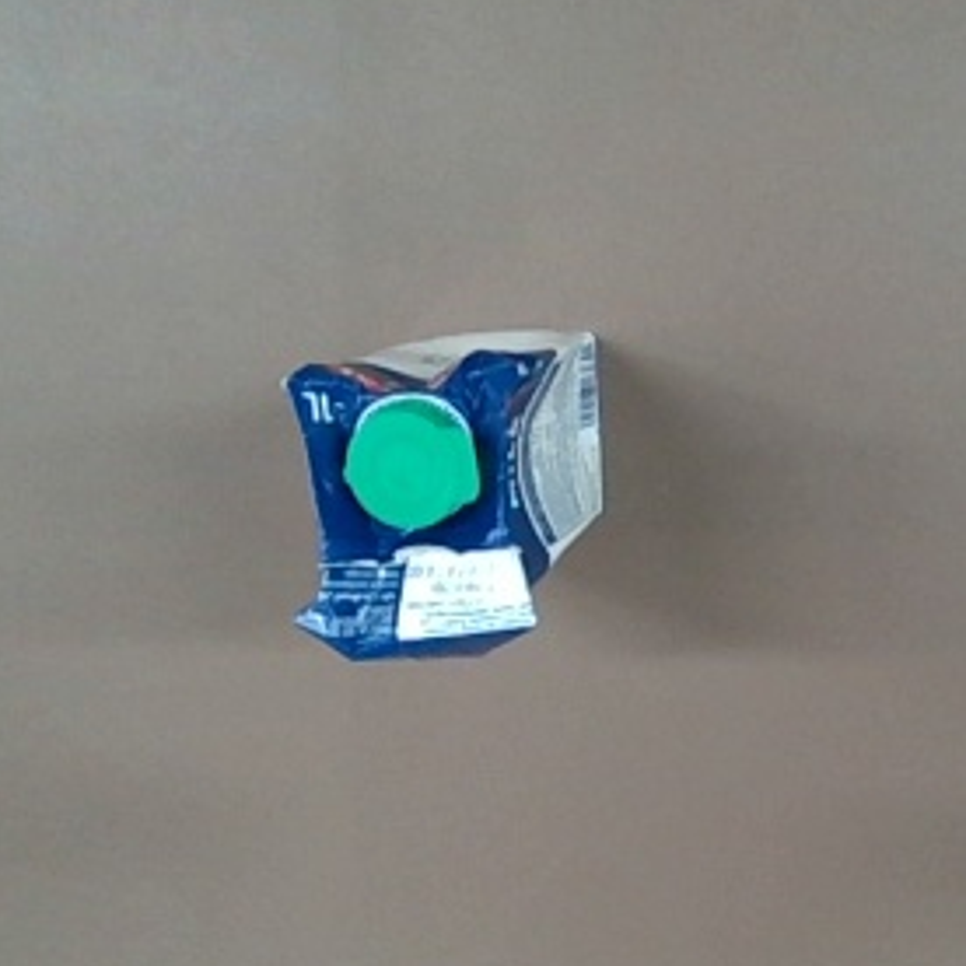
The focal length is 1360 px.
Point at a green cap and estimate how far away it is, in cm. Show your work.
Pixel: (414, 467)
Endpoints: (380, 400), (439, 519)
Size in the image = √((439 - 380)² + (519 - 400)²) = 133 px
Physical size ≈ 3.3 cm
Depth = focal length · physical size / size in the image = 1360 · 3.3 / 133 = 33.7 cm
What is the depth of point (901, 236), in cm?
51.1
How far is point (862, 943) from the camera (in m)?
0.584
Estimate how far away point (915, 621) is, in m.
0.548
